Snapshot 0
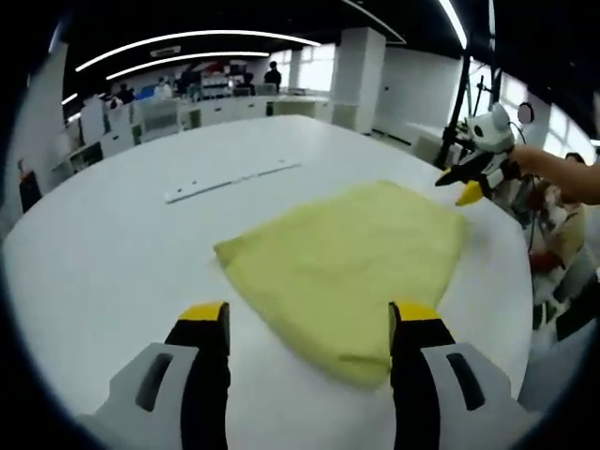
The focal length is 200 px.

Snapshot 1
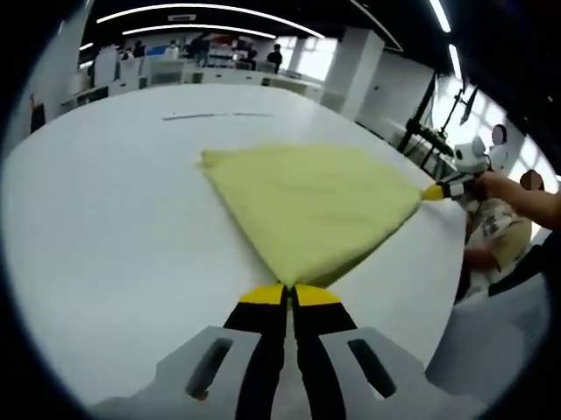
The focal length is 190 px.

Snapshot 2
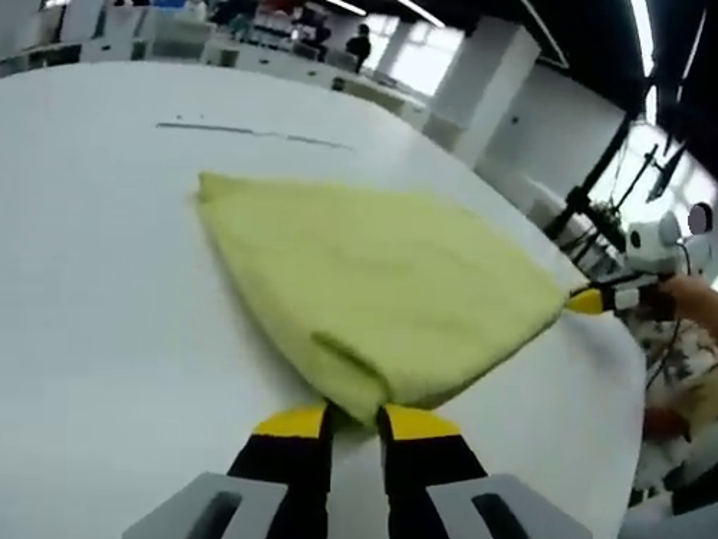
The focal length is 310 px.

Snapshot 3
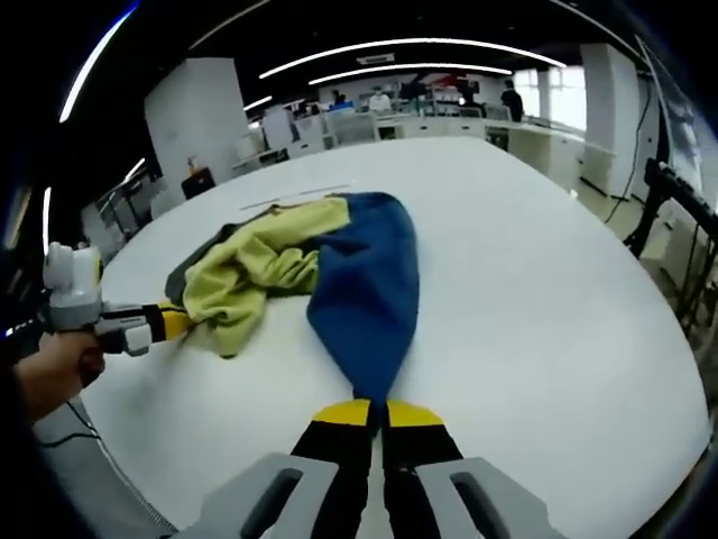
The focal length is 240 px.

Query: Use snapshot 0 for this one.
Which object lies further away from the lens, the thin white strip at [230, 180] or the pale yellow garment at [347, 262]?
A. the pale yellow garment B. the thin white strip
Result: B.
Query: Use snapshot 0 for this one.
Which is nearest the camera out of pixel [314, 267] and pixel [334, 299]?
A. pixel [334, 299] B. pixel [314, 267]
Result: A.
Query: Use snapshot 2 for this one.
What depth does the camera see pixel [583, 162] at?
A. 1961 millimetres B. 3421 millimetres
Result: B.
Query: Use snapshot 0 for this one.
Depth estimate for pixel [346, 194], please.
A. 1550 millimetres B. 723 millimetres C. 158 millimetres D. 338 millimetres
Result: D.
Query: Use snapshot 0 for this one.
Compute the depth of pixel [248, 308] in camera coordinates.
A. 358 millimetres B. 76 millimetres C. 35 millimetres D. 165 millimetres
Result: D.
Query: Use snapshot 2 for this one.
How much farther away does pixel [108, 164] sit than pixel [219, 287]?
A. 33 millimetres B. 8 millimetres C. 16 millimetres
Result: A.
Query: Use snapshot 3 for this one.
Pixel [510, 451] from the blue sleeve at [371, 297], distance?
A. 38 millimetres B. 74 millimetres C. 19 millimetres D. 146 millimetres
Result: D.
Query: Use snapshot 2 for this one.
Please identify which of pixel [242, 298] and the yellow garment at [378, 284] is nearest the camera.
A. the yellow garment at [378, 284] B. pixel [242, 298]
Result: B.
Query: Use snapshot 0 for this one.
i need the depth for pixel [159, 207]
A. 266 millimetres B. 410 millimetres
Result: A.
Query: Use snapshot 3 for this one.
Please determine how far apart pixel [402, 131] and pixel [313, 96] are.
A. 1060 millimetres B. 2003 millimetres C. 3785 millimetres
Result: C.
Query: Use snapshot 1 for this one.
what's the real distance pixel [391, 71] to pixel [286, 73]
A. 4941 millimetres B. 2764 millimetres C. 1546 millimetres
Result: B.
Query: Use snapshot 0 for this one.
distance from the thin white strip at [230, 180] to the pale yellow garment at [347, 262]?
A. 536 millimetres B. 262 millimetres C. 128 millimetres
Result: B.
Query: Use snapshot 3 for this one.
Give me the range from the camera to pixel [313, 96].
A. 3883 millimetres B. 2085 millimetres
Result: A.
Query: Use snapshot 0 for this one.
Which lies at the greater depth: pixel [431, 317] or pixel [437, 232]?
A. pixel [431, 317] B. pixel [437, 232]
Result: B.
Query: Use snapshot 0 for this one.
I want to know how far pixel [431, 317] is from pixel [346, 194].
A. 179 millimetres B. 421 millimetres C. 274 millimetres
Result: C.
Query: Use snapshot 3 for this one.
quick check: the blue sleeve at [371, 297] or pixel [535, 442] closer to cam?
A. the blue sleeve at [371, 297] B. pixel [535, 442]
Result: B.
